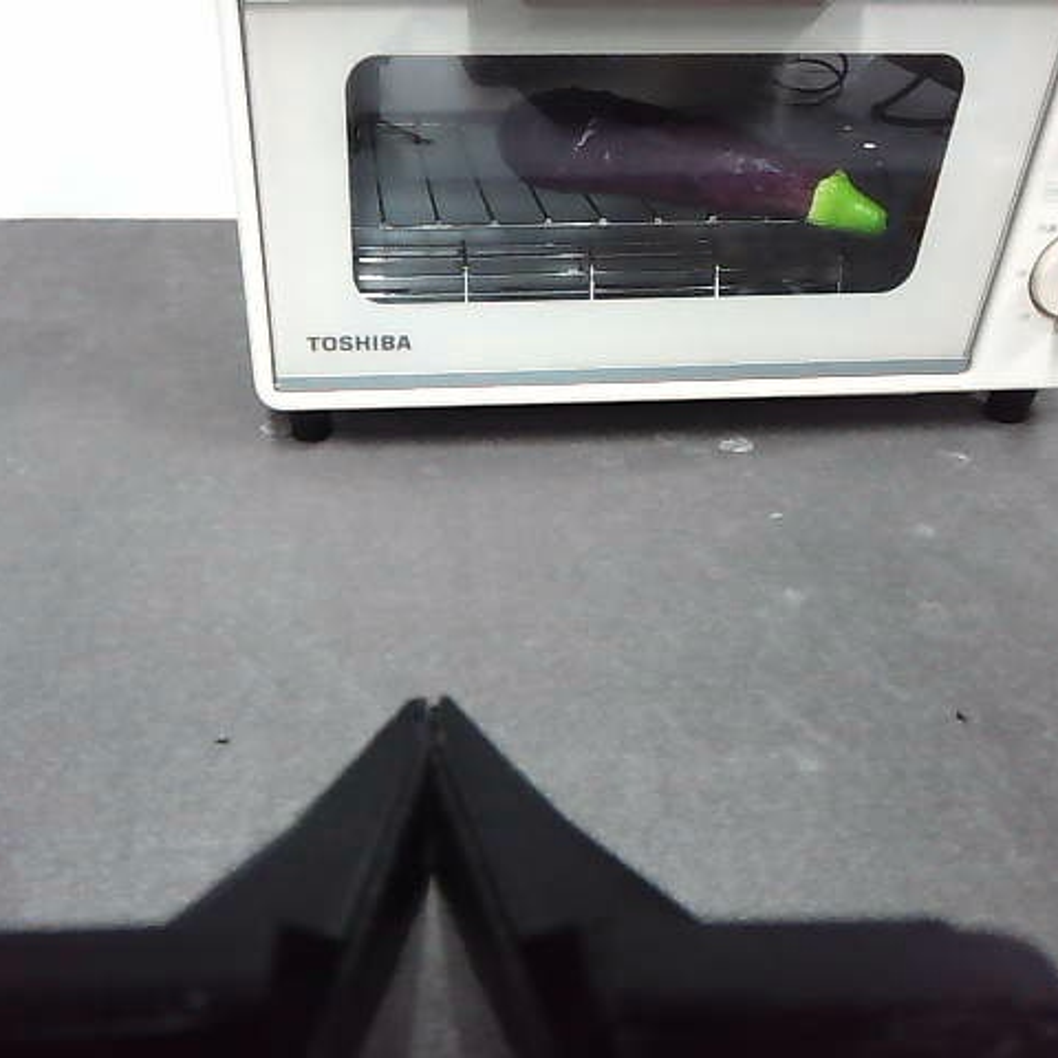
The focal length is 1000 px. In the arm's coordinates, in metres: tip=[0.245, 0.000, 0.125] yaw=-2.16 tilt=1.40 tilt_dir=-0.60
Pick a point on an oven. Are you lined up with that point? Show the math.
Oven: at (920, 221)
Spot straight below the gripper: below the image
Error right in the image ≈ 0.189 m
Error up in the image ≈ 0.303 m
Image right, in the arm's axes = (cos(yaw), sin(yaw)) = (cos(-2.16), sin(-2.16)) = (-0.556, -0.831)
Image up, in the arm's axes = (-sin(yaw), cos(yaw)) = (0.831, -0.556)
Move = error right × image right + error up × image up = 0.189 × (-0.556, -0.831) + 0.303 × (0.831, -0.556) = (0.147, -0.326) m
Goal = tip + move = (0.245, 0.000) + (0.147, -0.326) = (0.392, -0.326) m
Length of the move = √(0.147² + (-0.326)²) = 0.358 m
Lined up (within 0.02 m)? 0.358 ≥ 0.02, so no
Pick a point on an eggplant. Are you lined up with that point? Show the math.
Eggplant: at (580, 142)
Spot straight below the gripper: below the image
Error right in the image ≈ 0.055 m
Error up in the image ≈ 0.298 m
Image right, in the arm's axes = (cos(yaw), sin(yaw)) = (cos(-2.16), sin(-2.16)) = (-0.556, -0.831)
Image up, in the arm's axes = (-sin(yaw), cos(yaw)) = (0.831, -0.556)
Move = error right × image right + error up × image up = 0.055 × (-0.556, -0.831) + 0.298 × (0.831, -0.556) = (0.217, -0.211) m
Goal = tip + move = (0.245, 0.000) + (0.217, -0.211) = (0.462, -0.211) m
Length of the move = √(0.217² + (-0.211)²) = 0.303 m
Lined up (within 0.02 m)? 0.303 ≥ 0.02, so no
